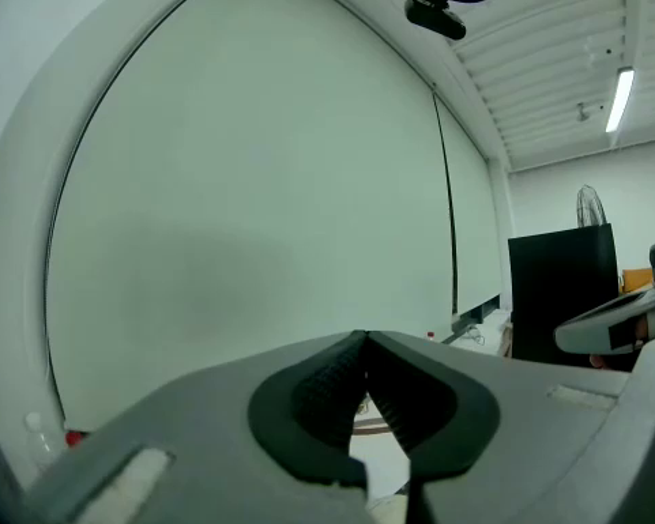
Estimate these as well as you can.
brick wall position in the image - no brick wall in this image
